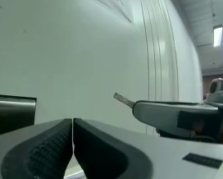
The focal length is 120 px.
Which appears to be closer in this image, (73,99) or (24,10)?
(24,10)

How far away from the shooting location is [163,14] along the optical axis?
32.07 inches

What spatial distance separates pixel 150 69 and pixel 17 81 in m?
0.510

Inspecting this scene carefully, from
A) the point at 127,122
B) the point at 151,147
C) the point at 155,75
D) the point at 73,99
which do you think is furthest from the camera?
the point at 155,75

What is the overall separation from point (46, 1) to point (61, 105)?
221 millimetres

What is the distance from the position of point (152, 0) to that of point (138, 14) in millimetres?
331

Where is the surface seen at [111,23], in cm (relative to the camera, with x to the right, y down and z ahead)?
(0.8, -19.8, 34.9)

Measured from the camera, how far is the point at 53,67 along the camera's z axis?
21.5cm

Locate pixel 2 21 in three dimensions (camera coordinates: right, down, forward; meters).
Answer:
(-0.175, -0.108, 0.130)

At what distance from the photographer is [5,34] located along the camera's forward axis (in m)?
0.137

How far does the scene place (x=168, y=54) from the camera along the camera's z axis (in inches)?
31.02

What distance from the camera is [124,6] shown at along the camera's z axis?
16.49 inches

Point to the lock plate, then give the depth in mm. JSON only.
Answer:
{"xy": [13, 114], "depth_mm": 157}

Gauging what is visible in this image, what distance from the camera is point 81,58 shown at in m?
0.267

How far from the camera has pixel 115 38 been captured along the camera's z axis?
362mm

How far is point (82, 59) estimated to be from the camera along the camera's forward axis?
0.268 metres

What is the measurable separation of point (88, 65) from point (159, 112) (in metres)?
0.186

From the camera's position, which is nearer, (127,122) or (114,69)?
(114,69)
